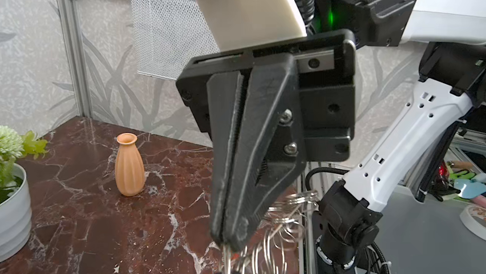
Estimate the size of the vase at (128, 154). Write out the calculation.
Actual size: about 13.2 cm
Endpoints: (127, 132), (131, 196)
Size in the image = sqrt((131 - 127)^2 + (196 - 132)^2) = 64 px
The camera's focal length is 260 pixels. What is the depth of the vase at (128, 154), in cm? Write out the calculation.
Distance from the camera = focal length * actual size / size in the image = 260 * 13.2 / 64 = 53.6 cm
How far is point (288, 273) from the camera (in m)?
0.463
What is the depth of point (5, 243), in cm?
39.9
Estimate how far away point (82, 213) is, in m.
0.513
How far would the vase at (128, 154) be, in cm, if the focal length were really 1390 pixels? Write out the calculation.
Distance from the camera = focal length * actual size / size in the image = 1390 * 13.2 / 64 = 286.7 cm
